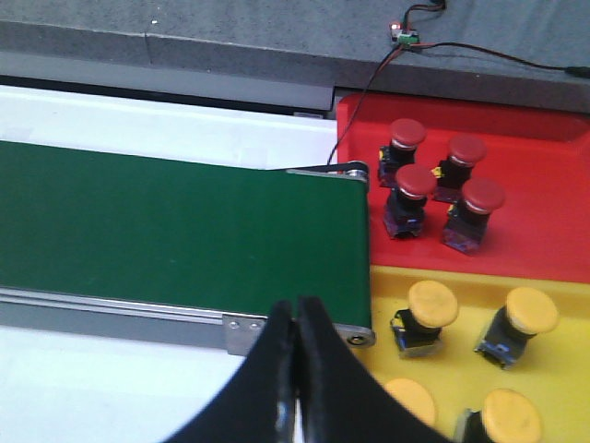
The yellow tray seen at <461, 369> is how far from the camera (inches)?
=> It's 15.2 in away.
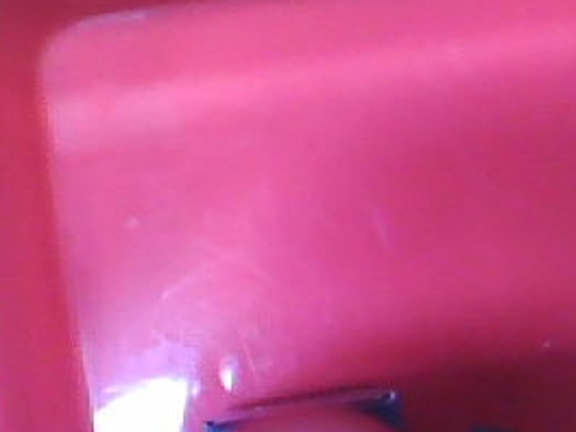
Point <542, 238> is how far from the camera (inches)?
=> It's 8.8 in away.
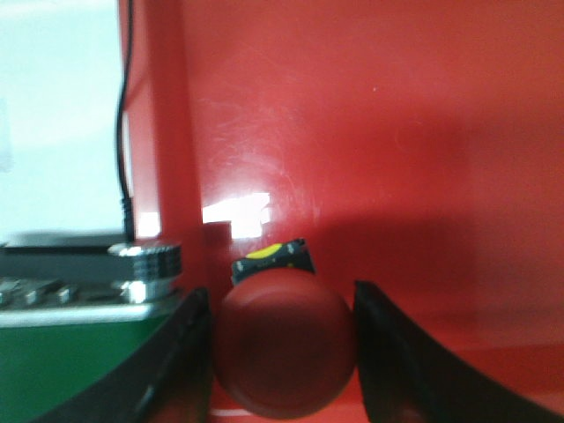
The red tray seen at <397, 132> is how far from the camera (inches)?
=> It's 8.9 in away.
